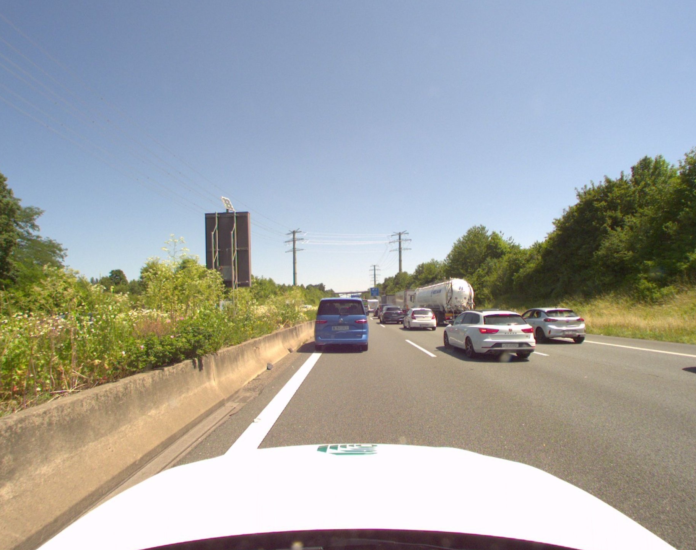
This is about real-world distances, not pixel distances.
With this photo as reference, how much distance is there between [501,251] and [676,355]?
5470 cm

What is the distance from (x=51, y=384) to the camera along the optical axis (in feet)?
10.9

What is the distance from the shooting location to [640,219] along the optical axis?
30.1m

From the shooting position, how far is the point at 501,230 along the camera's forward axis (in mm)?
67387

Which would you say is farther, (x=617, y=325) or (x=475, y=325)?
(x=617, y=325)

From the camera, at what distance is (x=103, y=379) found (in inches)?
146

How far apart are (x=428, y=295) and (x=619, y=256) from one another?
49.6ft

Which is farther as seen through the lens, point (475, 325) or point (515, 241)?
point (515, 241)

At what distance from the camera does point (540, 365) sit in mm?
9268

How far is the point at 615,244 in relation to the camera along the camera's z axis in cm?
3011

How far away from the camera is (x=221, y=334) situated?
657cm

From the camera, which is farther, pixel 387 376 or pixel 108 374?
pixel 387 376

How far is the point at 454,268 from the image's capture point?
72.9m

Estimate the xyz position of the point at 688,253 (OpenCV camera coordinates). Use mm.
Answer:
(21194, -1235, 23588)

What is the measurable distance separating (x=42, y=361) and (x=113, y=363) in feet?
1.96

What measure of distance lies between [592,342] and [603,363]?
20.5ft

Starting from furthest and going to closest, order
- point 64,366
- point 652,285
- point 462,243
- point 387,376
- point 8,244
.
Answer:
point 462,243
point 8,244
point 652,285
point 387,376
point 64,366

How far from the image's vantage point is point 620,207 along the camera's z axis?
3159 cm

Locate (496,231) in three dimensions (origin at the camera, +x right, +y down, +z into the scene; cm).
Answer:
(2529, -724, 6459)

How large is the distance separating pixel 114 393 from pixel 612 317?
28.7m

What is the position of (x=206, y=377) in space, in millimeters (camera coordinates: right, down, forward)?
(-2250, 1616, 5748)

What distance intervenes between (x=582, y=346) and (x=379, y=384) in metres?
10.3

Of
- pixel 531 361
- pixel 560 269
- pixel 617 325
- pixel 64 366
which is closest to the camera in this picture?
pixel 64 366
